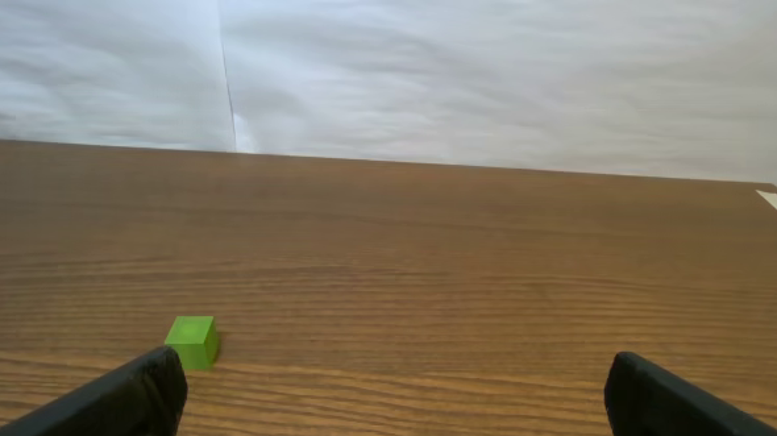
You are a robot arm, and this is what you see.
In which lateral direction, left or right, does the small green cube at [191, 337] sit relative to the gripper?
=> Confirmed: left.
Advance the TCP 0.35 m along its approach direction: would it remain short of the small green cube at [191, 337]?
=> No.
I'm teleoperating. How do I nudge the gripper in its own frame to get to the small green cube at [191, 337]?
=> Move the gripper 0.140 m to the left, 0.122 m down and 0.150 m forward.
